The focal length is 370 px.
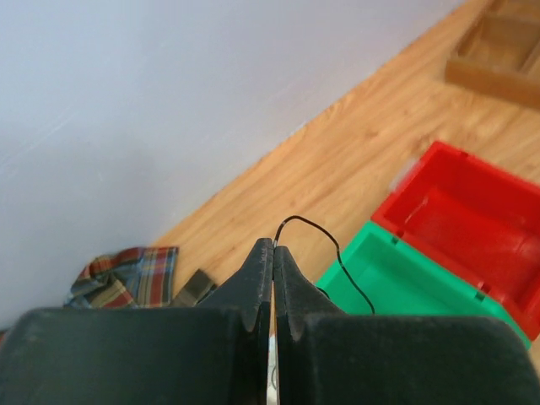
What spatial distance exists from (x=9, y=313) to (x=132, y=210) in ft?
0.72

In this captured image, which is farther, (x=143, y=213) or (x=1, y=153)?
(x=143, y=213)

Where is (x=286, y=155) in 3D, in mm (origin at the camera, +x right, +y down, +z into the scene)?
(25, -70, 547)

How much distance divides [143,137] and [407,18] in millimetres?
409

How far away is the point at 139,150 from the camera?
434 millimetres

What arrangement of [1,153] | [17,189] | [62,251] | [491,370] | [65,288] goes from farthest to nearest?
1. [65,288]
2. [62,251]
3. [17,189]
4. [1,153]
5. [491,370]

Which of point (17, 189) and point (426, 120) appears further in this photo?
point (426, 120)

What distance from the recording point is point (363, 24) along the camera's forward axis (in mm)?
489

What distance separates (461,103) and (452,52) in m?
0.07

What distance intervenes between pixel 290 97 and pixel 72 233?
0.34 metres

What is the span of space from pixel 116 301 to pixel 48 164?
8.52 inches

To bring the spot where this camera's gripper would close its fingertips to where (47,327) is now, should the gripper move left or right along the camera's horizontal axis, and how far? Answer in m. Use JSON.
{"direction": "left", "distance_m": 0.022}

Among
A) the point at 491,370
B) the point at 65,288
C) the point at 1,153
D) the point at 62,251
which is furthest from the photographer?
the point at 65,288

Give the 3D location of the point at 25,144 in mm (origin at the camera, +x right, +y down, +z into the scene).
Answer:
(-239, -57, 357)

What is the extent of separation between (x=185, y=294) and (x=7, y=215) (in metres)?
0.22

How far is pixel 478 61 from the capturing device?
50.5 centimetres

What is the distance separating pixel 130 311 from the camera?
0.04m

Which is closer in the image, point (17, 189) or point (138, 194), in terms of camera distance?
point (17, 189)

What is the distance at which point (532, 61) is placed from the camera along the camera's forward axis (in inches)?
18.51

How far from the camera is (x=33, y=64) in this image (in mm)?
315

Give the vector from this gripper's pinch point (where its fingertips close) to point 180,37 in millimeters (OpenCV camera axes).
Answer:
(-92, -186, 219)

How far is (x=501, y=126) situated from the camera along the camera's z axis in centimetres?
45.9

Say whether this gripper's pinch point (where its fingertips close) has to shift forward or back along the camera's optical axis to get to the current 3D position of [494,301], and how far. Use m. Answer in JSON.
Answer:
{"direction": "forward", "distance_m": 0.160}

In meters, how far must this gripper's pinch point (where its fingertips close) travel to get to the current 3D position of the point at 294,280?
0.05

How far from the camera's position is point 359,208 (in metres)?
0.47

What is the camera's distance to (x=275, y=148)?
56.0cm

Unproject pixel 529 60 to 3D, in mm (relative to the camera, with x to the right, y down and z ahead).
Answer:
(338, -185, 465)
